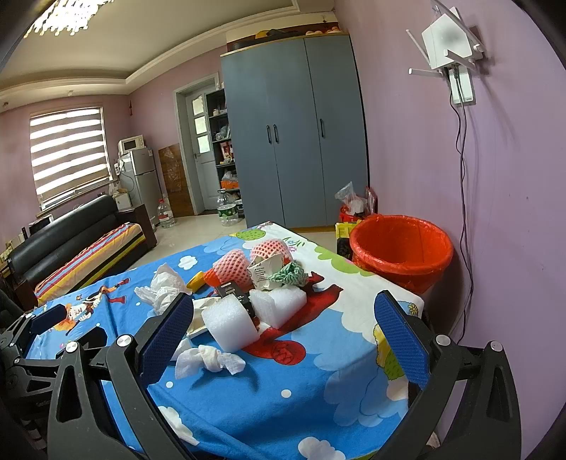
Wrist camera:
[request] Compare the depth of pixel [276, 156] and pixel [102, 186]. Which is farther?
[reply] Pixel [102, 186]
[request] What depth does the camera see pixel [226, 128] at? Use metres.
[reply] 2.48 meters
[request] Guess how far pixel [225, 241] is from the lens. Use metres.
[reply] 0.68 meters
[request] Estimate depth: pixel [266, 341]. Use metres.
[reply] 0.30 meters
[request] Estimate how far from the lens pixel [113, 130] is. Use metres.
[reply] 2.52 meters
[request] what is distance between pixel [226, 128] and pixel [276, 156]
Use metres.
[reply] 1.12 meters
[request] Estimate depth: pixel [278, 156]. Use metres.
[reply] 1.85 meters
[request] Please estimate how far pixel [266, 341] lies from pixel [225, 241]. Use metres.
[reply] 0.43 meters
